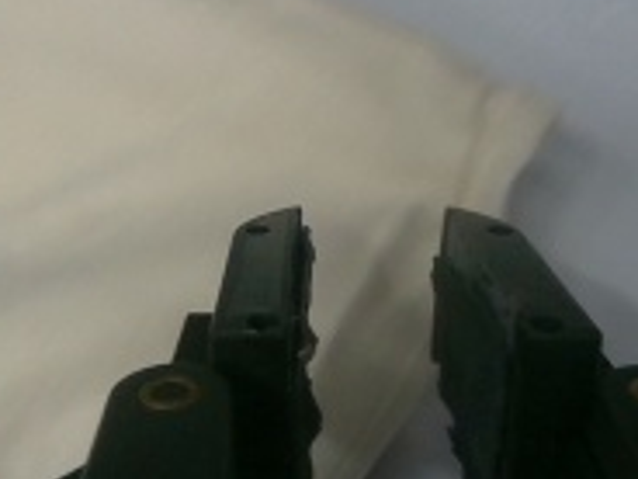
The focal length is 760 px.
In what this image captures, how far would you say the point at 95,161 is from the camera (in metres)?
0.152

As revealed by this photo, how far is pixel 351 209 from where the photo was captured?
141 mm

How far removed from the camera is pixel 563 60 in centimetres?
15.1

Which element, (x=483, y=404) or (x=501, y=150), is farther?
(x=501, y=150)

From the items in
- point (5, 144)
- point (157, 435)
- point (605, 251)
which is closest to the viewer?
point (157, 435)

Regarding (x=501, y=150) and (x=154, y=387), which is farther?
(x=501, y=150)

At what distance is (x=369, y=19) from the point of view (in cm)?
16.0

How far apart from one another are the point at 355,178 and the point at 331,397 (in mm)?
49

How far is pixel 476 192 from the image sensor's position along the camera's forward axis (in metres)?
0.140

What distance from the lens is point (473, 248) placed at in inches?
3.58

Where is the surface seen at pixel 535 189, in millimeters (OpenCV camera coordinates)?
(40, -9, 141)

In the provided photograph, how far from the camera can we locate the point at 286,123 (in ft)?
0.493

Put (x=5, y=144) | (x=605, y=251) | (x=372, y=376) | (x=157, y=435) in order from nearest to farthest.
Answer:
(x=157, y=435)
(x=372, y=376)
(x=605, y=251)
(x=5, y=144)

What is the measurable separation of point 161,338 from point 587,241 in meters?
0.076

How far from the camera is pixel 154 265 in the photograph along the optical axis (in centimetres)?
14.0

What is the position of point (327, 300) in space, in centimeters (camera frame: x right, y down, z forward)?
(0.1, 1.0, 12.0)

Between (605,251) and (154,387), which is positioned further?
(605,251)

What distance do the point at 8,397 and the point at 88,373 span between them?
0.058ft

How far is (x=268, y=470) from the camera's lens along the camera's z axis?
76 mm

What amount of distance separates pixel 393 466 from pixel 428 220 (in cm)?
4.5

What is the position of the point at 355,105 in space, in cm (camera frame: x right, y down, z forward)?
(0.7, -2.7, 15.1)

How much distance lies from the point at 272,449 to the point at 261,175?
7.8cm

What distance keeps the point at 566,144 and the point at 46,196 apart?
102 millimetres
